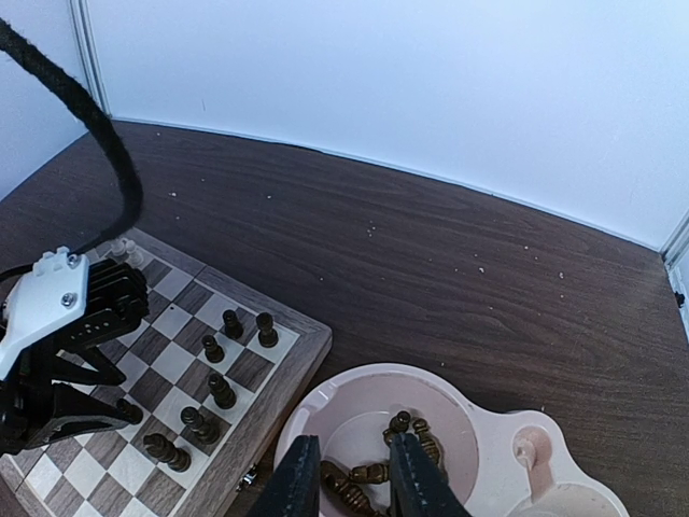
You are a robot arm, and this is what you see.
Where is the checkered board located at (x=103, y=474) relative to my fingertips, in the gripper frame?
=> Left by 7.3 inches / down by 5.5 inches / forward by 2.0 inches.
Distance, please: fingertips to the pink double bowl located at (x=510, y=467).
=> Approximately 7.1 inches.
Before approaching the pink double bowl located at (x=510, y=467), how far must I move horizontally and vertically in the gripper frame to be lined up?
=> Right by 4.3 inches / down by 5.0 inches.
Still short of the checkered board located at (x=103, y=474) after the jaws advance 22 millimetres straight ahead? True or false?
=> True.
